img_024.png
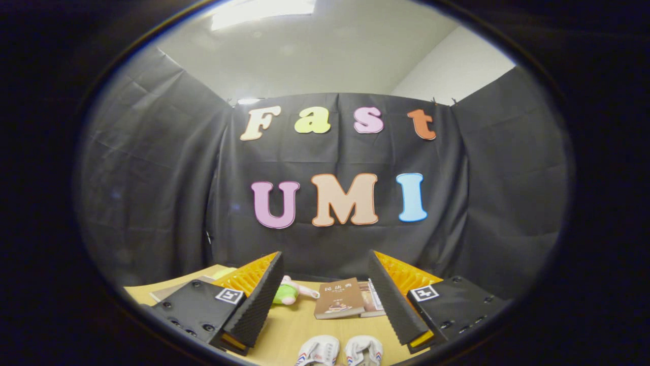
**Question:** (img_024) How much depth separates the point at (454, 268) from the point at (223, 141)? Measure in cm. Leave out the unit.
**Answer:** 34.2

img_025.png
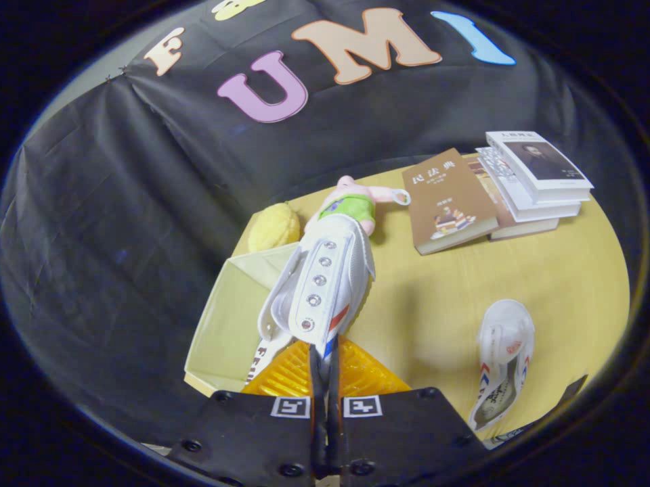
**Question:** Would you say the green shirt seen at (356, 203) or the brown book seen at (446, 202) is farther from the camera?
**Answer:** green shirt

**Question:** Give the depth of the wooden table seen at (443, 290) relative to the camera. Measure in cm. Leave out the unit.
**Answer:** 33.8

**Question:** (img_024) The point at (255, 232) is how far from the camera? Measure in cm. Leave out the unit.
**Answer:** 91.8

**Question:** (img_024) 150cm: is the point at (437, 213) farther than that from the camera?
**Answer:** no

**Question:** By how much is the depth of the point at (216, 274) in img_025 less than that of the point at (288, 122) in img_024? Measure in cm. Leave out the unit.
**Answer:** 17.6

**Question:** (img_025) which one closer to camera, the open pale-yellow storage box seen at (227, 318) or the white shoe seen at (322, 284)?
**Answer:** white shoe

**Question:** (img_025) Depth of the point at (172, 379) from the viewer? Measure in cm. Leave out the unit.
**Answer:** 55.7

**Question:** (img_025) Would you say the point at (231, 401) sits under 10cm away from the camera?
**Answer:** yes

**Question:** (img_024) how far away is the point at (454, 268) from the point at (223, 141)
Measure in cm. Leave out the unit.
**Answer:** 182.5

